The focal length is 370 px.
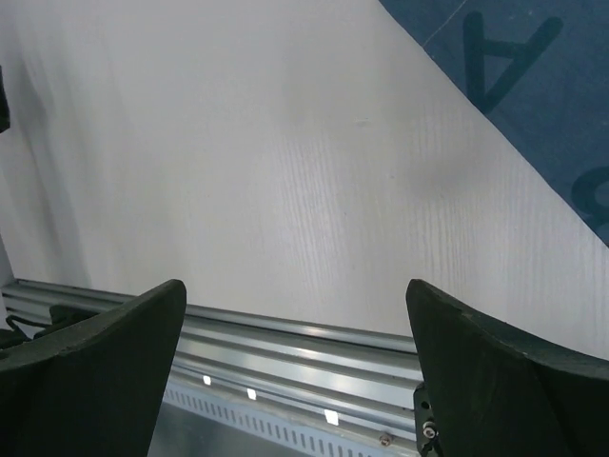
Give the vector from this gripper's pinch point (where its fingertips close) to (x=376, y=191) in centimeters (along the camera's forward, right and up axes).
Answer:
(13.1, 5.8, 5.0)

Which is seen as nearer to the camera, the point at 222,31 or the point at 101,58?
the point at 222,31

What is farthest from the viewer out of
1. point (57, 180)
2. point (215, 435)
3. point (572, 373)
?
point (57, 180)

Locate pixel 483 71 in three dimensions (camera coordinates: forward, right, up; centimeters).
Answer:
(22.4, 10.9, 9.7)

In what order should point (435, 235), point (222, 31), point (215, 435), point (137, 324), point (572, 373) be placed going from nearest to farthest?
point (572, 373), point (137, 324), point (435, 235), point (222, 31), point (215, 435)

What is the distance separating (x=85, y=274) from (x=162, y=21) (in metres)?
0.382

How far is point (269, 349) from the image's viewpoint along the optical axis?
38.7cm

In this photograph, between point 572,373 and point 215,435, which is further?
point 215,435

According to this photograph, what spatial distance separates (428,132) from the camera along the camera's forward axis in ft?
0.819

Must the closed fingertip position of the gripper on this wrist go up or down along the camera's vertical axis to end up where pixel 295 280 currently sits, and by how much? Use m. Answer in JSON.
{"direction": "down", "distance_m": 0.025}

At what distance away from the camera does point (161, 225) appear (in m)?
0.420

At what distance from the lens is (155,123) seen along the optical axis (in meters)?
0.383

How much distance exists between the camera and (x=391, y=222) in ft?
0.919

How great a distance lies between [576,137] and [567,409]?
0.204 metres

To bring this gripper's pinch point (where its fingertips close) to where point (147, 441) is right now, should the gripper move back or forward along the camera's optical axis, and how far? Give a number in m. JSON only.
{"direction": "back", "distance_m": 0.036}

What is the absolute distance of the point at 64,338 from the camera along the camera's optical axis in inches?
3.32

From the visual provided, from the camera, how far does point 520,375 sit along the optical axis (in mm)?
73

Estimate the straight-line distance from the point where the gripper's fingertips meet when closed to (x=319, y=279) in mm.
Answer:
182

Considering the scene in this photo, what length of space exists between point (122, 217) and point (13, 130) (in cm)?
25.7

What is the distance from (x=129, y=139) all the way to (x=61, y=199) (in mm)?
199

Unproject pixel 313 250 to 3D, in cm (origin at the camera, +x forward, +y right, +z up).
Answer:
(32.4, 0.8, -1.7)

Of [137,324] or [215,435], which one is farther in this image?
[215,435]

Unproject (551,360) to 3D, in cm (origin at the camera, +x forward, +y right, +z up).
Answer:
(7.0, 4.7, -2.5)

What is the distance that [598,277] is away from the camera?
0.726 ft

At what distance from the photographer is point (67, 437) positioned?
73 millimetres

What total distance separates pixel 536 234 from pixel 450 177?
0.064 metres

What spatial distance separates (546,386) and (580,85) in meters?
0.206
